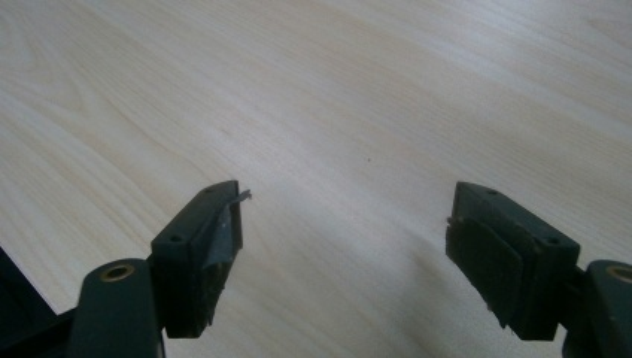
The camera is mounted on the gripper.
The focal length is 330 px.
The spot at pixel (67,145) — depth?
approximately 15.5 cm
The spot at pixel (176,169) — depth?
approximately 14.6 cm
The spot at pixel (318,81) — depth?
approximately 16.2 cm
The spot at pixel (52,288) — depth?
approximately 12.6 cm
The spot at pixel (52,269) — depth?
approximately 13.0 cm
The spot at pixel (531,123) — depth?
approximately 14.5 cm
